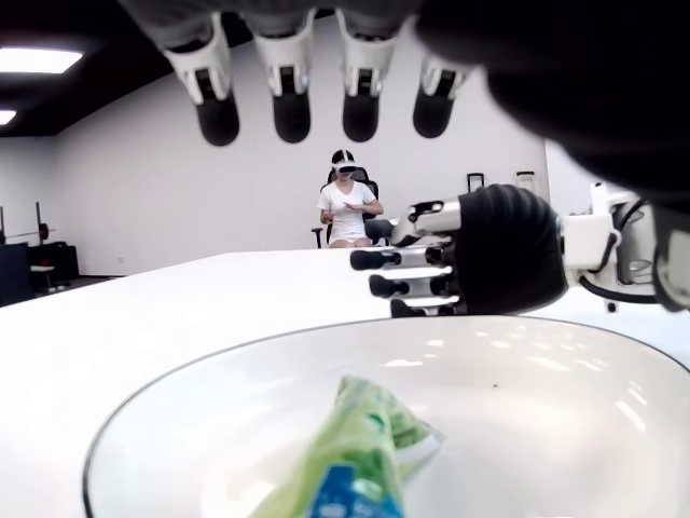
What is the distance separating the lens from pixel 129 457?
10.1 cm

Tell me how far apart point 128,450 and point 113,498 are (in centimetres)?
2.4

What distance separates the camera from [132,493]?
0.089 m

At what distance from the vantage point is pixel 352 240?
105.42 inches

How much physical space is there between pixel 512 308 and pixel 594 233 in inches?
2.46

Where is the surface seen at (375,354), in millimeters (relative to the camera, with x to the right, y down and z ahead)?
(14, 39, 189)

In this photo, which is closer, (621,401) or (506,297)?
(621,401)

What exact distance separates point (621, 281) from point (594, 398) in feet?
0.215

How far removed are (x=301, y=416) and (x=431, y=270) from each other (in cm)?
12.2

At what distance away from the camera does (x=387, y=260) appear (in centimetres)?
24.8

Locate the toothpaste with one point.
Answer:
[352, 463]

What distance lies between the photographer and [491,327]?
7.14 inches

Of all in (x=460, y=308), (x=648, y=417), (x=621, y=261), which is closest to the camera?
(x=648, y=417)

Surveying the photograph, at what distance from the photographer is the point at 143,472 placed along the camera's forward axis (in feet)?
0.333

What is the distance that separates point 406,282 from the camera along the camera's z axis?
0.249m

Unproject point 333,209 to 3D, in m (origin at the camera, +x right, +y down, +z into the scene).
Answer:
(-0.053, -0.301, 2.651)

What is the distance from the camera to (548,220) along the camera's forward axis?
21.1 cm

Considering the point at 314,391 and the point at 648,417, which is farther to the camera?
the point at 314,391
